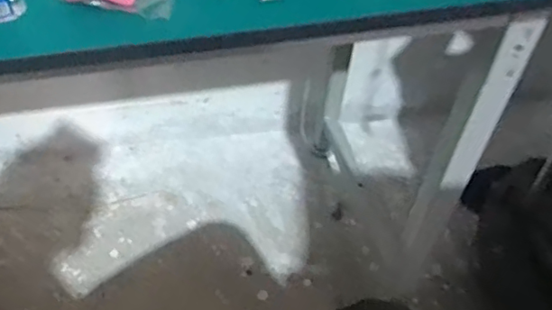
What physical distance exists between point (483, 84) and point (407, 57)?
0.789 metres

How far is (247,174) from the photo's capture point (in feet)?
4.367

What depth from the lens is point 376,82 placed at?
1333mm

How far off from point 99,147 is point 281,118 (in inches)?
17.45

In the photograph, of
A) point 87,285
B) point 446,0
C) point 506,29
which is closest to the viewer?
point 446,0

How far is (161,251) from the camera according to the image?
1.167 m

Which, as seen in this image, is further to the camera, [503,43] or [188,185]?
[188,185]

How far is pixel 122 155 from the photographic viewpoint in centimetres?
131.8

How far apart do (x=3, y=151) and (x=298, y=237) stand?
2.344 ft

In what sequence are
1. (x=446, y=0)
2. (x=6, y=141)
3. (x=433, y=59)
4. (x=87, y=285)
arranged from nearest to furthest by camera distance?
(x=446, y=0), (x=87, y=285), (x=6, y=141), (x=433, y=59)

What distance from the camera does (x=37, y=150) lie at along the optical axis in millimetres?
1284

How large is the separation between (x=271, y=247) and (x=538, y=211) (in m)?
0.487

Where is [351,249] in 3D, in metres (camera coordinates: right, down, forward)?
(0.144, 0.191, 1.188)

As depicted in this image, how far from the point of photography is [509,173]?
1.223 m

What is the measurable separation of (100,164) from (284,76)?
47.5cm

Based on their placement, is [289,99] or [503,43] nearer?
[503,43]

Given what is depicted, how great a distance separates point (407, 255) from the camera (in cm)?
89.1

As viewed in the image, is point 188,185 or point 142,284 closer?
point 142,284

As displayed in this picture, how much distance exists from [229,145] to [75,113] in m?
0.380

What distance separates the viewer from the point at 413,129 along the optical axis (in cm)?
147.5

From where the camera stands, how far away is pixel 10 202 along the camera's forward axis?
1214mm

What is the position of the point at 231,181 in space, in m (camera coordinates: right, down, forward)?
(-0.108, 0.062, 1.309)

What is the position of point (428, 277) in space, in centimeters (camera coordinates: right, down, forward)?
(28.5, 23.7, 116.6)
